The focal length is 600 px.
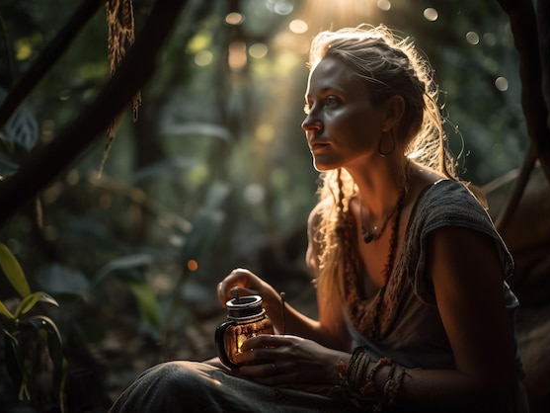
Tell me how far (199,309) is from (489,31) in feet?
7.85

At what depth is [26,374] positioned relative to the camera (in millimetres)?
1561

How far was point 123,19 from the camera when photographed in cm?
121

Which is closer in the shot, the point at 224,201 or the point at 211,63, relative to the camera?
the point at 224,201

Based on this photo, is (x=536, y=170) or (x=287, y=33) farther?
(x=287, y=33)

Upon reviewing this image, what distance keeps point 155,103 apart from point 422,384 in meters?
3.27

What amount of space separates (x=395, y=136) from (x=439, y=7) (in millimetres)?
1900

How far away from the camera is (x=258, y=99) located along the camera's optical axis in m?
5.16

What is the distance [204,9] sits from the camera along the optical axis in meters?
3.71

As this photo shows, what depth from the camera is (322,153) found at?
1441 mm

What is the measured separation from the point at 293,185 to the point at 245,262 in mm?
1296

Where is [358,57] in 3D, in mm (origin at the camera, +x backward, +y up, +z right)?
(-1450, 357, 201)

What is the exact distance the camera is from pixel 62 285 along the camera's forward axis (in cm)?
258

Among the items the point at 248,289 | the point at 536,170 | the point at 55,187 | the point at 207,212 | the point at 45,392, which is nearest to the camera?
the point at 248,289

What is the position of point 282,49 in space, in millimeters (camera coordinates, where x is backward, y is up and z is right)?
(-3965, 1026, 52)

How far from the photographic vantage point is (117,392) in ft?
8.39

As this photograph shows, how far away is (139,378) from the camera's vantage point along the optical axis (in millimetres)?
1331

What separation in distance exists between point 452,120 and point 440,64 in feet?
1.17

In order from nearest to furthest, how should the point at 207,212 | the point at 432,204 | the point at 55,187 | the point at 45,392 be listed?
the point at 432,204
the point at 45,392
the point at 207,212
the point at 55,187

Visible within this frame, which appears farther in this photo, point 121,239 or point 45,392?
point 121,239

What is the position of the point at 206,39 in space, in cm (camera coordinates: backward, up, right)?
(-422, 117, -48)

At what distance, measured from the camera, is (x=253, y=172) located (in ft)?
17.2

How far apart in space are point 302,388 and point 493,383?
0.39 metres
